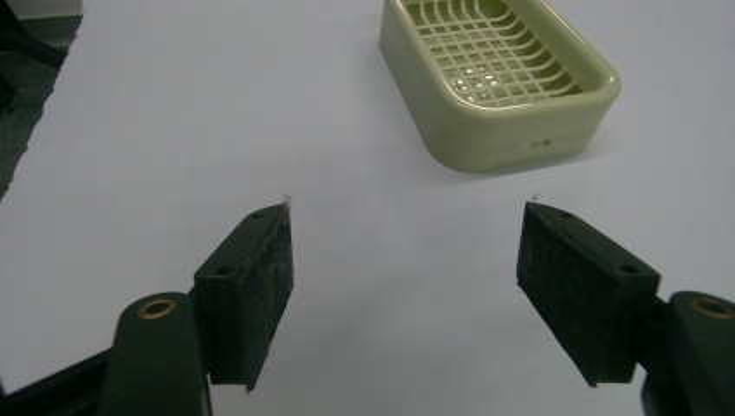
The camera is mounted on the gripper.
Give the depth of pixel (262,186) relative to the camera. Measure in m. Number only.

0.166

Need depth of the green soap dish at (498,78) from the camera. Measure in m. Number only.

0.188

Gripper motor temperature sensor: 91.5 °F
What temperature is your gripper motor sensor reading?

91.5 °F

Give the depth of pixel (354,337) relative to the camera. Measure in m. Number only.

0.130

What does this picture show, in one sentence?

It shows my open black gripper over a white surface, with a pale green slotted dish beyond it.

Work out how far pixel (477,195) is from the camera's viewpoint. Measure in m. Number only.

0.167

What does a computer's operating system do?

It manages the computer's hardware and lets programs run on it.

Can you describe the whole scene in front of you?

A pale green plastic dish with a slotted grid inside, which looks like a soap dish, sits on a plain white surface. My two black gripper fingers are open in the foreground, with nothing between them. A bit of dark floor shows past the edge of the surface at the upper left.

